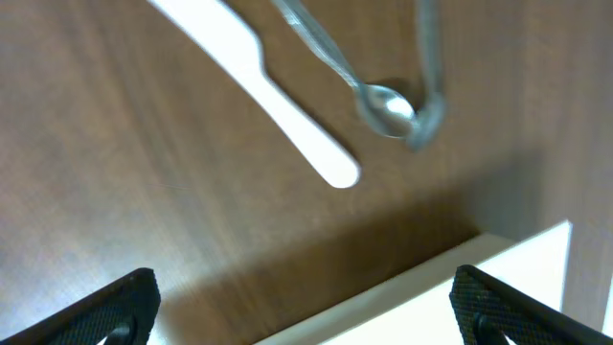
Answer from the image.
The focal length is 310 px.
(1) From the metal spoon at (386, 111), is the white plastic knife at (205, 18) down or up in the frame?
a. up
b. down
Solution: a. up
(2) How should the gripper move laterally to line up with the metal spoon at (386, 111): to the right or to the left?
a. right
b. left
Solution: a. right
(3) If a person nudged the white plastic knife at (205, 18) into line with the gripper, toward which side of the image would they nudge it?
a. right
b. left
Solution: a. right
(4) Does a 200 millimetres forward stroke of the gripper carry the fingertips past the white plastic knife at (205, 18)?
a. Yes
b. No
Solution: a. Yes
